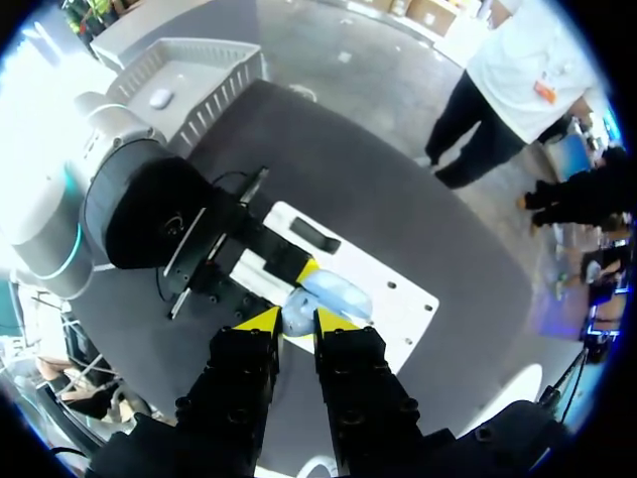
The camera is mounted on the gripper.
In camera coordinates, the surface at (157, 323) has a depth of 25 cm.
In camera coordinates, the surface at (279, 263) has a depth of 14 cm.
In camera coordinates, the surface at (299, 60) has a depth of 114 cm.
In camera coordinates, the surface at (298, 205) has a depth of 29 cm.
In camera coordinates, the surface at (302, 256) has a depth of 14 cm.
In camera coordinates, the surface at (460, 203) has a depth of 32 cm.
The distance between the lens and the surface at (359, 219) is 30 cm.
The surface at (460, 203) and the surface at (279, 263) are 34 cm apart.
